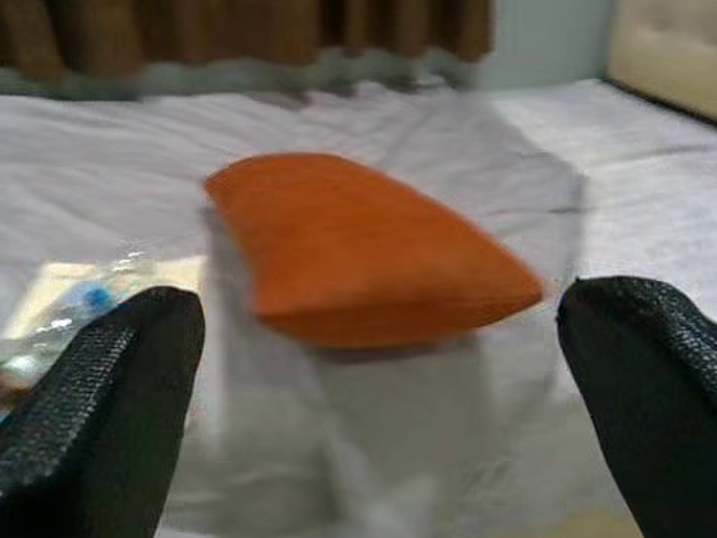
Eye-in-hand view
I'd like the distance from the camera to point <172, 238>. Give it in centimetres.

approx. 77.7 cm

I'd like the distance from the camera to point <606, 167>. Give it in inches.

approx. 40.1 in

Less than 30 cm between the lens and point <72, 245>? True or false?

false

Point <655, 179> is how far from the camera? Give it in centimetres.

approx. 97.5 cm

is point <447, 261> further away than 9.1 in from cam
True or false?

true

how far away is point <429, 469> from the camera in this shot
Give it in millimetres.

approx. 504 mm

